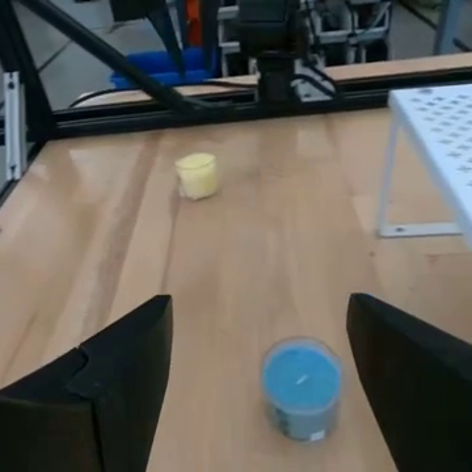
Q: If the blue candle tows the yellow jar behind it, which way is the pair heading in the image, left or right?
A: Right.
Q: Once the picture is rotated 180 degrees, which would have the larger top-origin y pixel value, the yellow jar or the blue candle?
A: The yellow jar.
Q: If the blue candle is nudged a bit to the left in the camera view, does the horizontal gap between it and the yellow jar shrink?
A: Yes.
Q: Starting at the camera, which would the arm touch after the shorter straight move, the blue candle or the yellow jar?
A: The blue candle.
